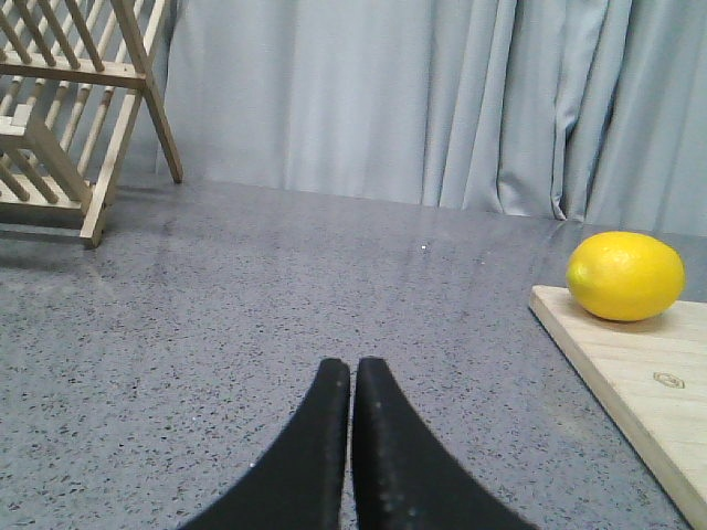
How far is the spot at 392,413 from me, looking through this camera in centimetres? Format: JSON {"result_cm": 8.9}
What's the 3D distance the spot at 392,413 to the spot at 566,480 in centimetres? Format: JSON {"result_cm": 21.3}
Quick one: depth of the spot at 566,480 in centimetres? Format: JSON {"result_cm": 26.0}
